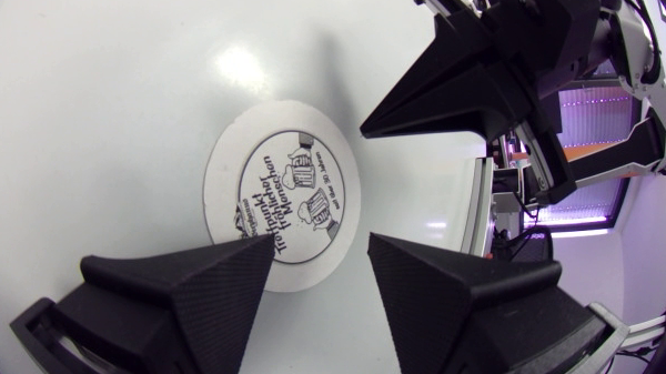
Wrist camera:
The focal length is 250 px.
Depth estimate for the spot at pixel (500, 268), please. approximately 0.058 metres
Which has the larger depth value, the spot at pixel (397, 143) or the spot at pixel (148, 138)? the spot at pixel (397, 143)
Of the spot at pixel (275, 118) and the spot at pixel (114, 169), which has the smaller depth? the spot at pixel (114, 169)
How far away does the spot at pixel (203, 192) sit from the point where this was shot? approximately 0.095 metres
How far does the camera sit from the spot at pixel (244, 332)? approximately 0.089 metres
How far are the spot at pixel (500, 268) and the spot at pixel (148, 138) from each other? approximately 0.128 metres
